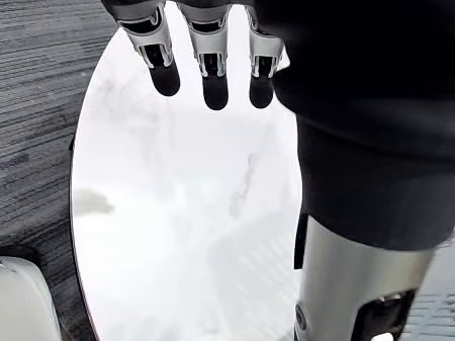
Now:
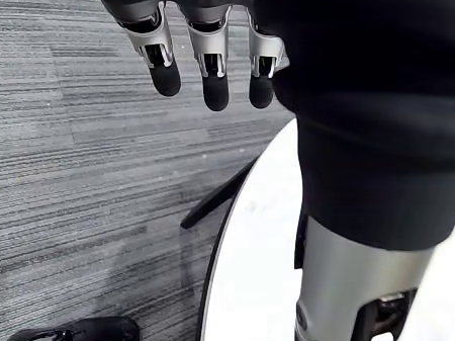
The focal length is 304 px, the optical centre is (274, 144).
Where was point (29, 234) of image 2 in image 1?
out of view
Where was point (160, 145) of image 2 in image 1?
[23, 66]
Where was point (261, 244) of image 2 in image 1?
[106, 113]
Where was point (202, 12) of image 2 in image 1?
on the gripper
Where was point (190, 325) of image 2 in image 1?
hidden
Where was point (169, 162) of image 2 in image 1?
[39, 84]
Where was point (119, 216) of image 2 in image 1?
out of view
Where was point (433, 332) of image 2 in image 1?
[296, 176]
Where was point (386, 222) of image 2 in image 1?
on the gripper
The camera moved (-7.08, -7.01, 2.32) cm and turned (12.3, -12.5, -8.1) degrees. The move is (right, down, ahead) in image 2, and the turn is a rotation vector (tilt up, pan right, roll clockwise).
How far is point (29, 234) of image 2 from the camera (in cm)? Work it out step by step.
In image 1: out of view, so can't triangulate
Depth: about 51.9 cm
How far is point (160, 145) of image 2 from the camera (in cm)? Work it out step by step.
In image 1: (23, 66)
Lens distortion: small
Corrected for the turn = (23, 66) rotated by (-12.3, 12.5, 8.1) degrees = (132, 114)
Shift in y = 114 - 145 = -31 px
Pixels from centre = 114 - 144 = -30 px
Depth = (focal length * move down - pixels from centre * move ahead) / shift = (304 * (-7.01) - (-30) * 2.32) / (-31) = (-2131.04 - (-69.6)) / (-31) = -2061.44 / (-31) = 66.5 cm
